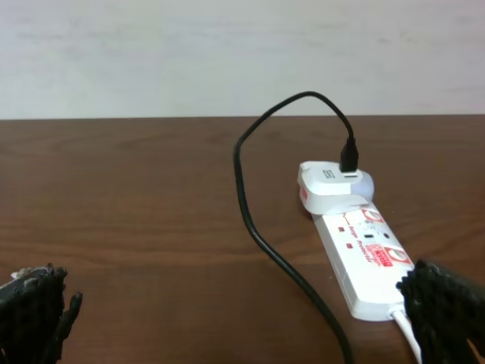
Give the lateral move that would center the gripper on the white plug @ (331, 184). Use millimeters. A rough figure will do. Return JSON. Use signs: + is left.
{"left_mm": -100}
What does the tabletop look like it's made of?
It seems to be made of dark brown wood or a wood-look material.
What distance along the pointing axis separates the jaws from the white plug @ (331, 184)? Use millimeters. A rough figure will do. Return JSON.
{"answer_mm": 230}
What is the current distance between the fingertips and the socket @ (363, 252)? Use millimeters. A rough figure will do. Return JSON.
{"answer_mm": 237}
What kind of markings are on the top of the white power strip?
It has red printed markings, including some lettering, on its white surface.
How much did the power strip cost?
The photo can't tell us that.
